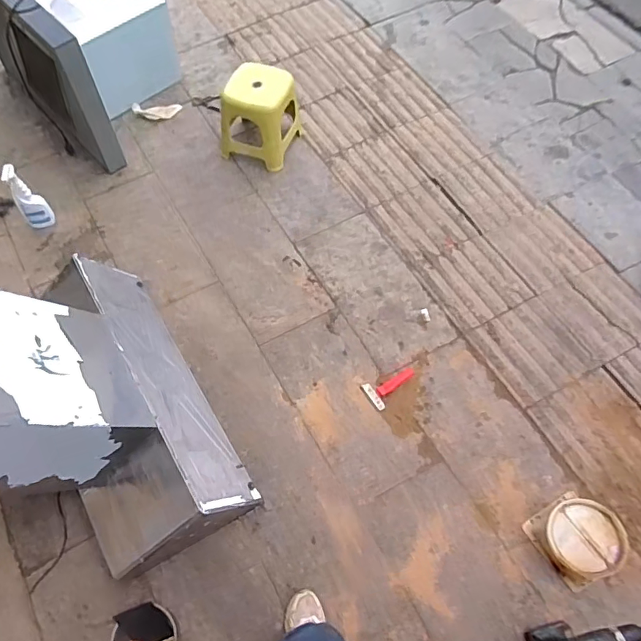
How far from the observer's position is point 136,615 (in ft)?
3.401

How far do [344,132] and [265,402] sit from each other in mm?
1238

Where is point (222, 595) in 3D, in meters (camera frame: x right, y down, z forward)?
(-0.260, 0.724, 1.165)

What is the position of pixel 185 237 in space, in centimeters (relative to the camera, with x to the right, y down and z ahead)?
(-49.3, -28.4, 175.8)

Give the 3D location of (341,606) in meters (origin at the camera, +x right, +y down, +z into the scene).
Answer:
(0.050, 0.743, 1.171)

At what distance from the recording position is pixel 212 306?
5.322 ft

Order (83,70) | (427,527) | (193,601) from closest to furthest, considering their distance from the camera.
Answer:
1. (193,601)
2. (427,527)
3. (83,70)

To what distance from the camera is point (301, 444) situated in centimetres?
139.0

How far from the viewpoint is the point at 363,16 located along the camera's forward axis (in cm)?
259.9

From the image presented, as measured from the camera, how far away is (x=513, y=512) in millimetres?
1350

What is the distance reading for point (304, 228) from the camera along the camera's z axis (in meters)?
1.815

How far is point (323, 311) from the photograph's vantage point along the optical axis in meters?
1.629

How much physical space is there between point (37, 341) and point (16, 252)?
0.848m

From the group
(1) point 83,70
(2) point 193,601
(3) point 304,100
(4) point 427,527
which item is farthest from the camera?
(3) point 304,100

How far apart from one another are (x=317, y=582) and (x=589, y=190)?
1.739 meters

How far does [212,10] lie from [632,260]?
2174 mm

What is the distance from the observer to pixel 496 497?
53.75 inches

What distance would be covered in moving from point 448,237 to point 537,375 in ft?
1.889

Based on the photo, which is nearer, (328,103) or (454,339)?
(454,339)

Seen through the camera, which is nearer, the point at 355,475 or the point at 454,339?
the point at 355,475

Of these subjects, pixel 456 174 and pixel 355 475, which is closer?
pixel 355 475

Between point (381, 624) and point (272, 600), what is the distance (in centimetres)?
28.3

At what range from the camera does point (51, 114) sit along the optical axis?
6.603 feet
